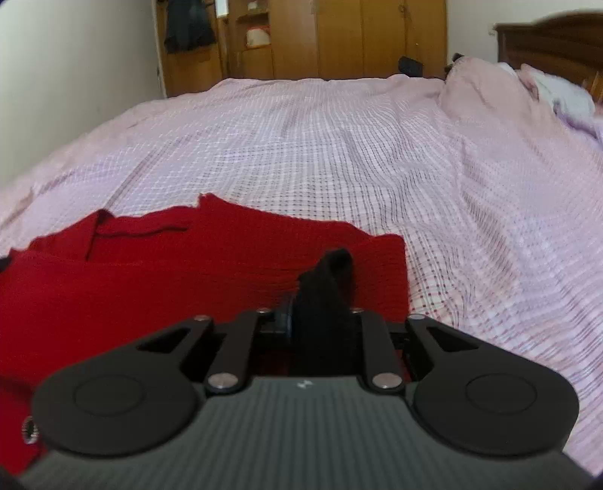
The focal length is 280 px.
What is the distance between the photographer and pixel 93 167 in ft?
1.397

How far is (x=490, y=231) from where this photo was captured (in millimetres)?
201

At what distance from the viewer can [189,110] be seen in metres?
0.757

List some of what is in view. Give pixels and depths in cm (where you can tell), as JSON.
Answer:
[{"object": "red garment", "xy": [188, 271]}, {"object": "dark wooden headboard", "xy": [550, 41]}, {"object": "heaped pink duvet", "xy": [490, 94], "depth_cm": 66.2}]

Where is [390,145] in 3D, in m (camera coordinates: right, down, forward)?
(0.122, -0.124, 0.368)

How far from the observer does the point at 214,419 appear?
0.043m

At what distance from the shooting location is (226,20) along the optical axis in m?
2.165

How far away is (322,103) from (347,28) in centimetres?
190.9

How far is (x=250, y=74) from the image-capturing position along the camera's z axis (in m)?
2.252

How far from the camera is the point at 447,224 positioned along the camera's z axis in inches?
8.77

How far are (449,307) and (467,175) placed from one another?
7.99 inches

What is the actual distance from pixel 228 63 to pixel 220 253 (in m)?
2.871

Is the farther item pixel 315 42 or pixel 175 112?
pixel 315 42

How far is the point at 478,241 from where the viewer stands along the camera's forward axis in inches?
7.80

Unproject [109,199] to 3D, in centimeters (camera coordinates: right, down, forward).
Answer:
(-25.7, -4.6, 30.9)

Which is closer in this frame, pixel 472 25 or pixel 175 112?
pixel 175 112

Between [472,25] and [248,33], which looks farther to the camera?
[248,33]

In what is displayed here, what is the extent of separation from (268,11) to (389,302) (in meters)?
2.634
